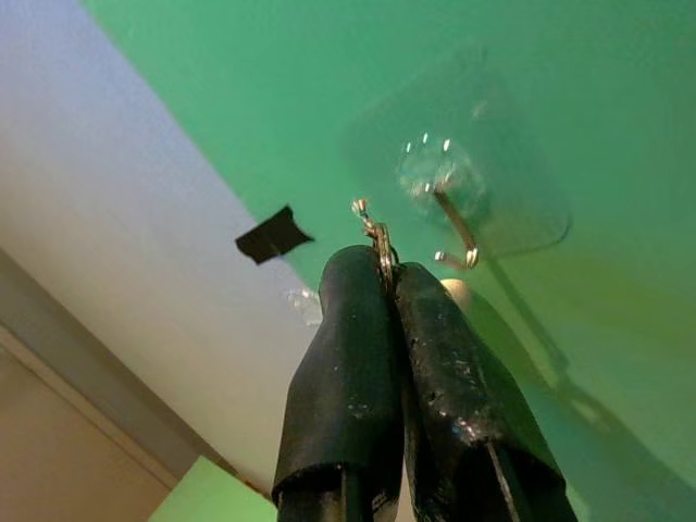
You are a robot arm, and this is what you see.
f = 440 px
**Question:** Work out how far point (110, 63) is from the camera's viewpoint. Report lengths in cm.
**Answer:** approximately 22.3 cm

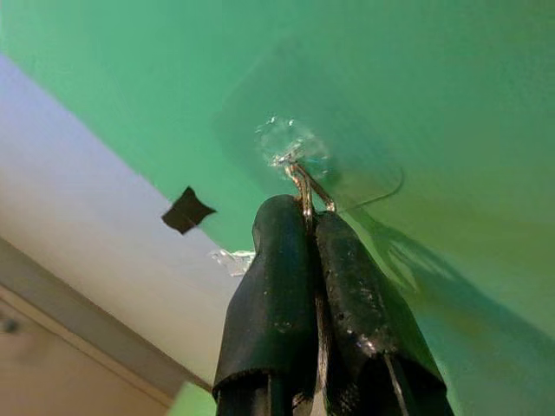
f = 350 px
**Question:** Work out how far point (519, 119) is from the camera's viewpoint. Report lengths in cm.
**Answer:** approximately 7.6 cm

